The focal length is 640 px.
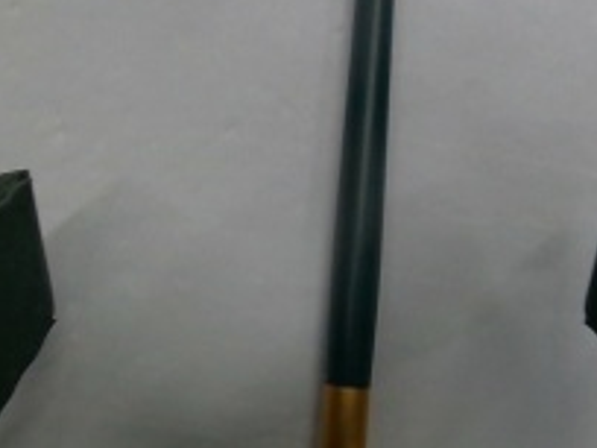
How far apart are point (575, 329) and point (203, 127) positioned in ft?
0.24

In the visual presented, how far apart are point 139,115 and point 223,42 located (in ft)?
0.06

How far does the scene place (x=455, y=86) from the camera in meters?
0.11

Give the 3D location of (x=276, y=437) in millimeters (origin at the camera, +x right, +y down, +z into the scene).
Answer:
(-4, 36, 105)

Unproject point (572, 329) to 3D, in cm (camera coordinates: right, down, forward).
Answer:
(4.8, 1.8, 11.1)

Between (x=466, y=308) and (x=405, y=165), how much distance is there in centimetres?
2.7

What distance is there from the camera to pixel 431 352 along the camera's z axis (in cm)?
10.8

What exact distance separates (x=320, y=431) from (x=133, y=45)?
0.07m

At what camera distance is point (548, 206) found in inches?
4.43

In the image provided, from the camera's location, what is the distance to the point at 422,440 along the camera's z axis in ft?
0.35

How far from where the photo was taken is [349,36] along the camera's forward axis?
0.11 metres

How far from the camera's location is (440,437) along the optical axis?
0.11 metres

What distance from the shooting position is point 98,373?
0.10 meters

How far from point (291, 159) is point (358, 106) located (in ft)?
0.05

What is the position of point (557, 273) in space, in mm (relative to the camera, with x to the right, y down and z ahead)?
(45, 9, 112)

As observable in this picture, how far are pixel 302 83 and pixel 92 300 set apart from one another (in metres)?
0.05

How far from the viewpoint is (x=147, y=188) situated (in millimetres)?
106

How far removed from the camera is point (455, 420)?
10.8cm
